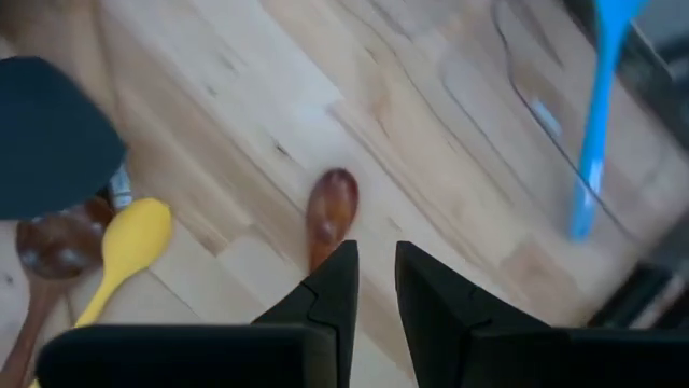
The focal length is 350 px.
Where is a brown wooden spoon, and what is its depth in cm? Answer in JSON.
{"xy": [334, 199], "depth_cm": 28.6}
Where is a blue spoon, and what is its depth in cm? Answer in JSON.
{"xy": [616, 23], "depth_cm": 26.1}
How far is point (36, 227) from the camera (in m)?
0.242
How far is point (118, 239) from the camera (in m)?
0.267
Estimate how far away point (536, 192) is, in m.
0.334
